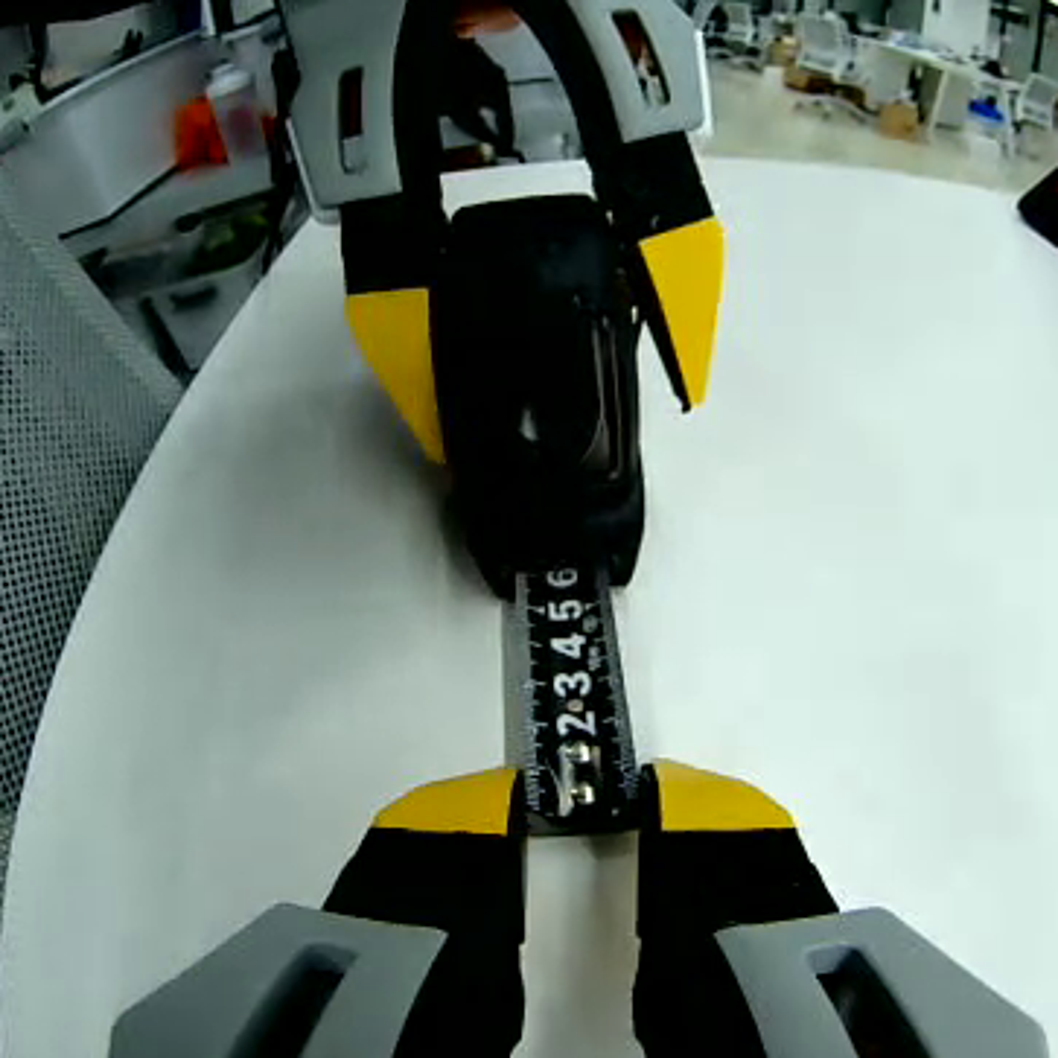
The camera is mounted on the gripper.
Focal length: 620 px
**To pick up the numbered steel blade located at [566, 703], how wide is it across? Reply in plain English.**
Probably around 2.6 centimetres.

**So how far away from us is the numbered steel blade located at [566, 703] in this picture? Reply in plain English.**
Approximately 12.8 centimetres.

